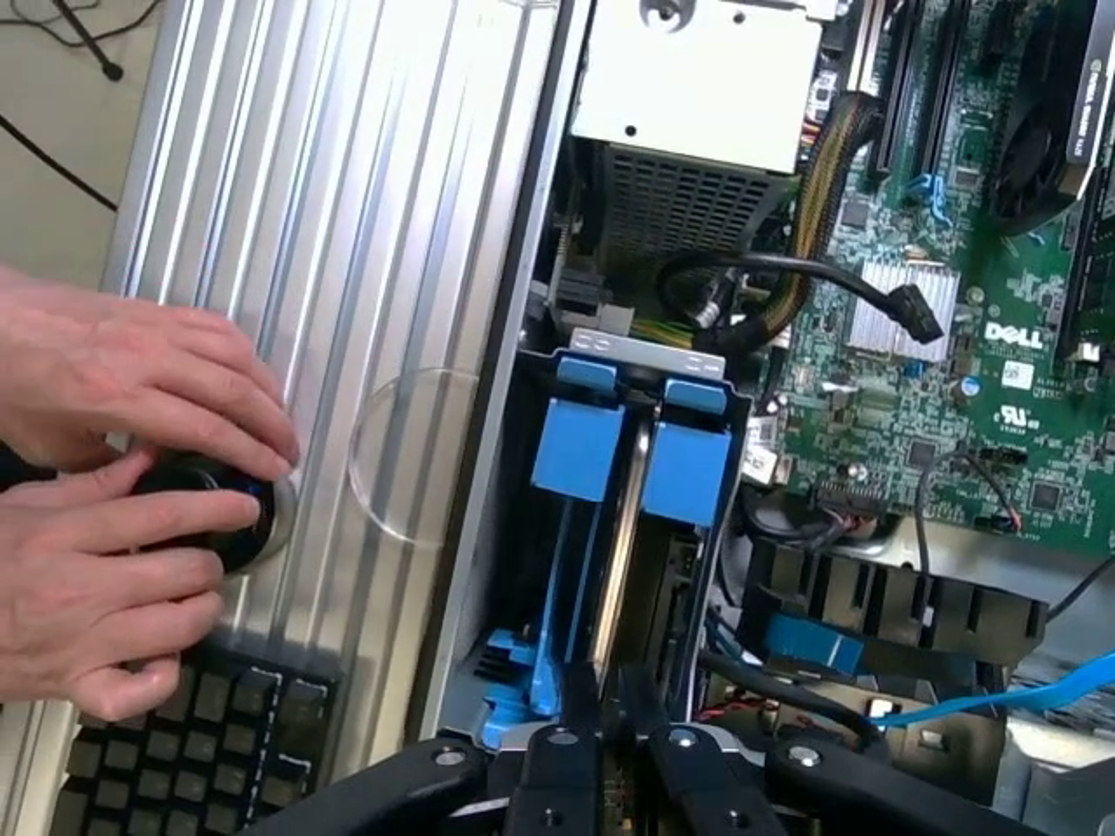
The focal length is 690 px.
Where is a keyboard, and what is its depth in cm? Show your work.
Location: (230, 753)
Opposite edges: (74, 741), (324, 741)
Apparent size = 324 - 74 = 250 px
Actual size ≈ 12.5 cm
Distance from the camera = focal length × actual size / apparent size = 690 × 12.5 / 250 = 34.5 cm
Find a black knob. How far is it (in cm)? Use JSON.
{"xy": [187, 471], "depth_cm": 32.1}
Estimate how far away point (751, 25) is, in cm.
19.0
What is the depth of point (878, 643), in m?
0.161
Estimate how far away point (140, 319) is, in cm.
30.3
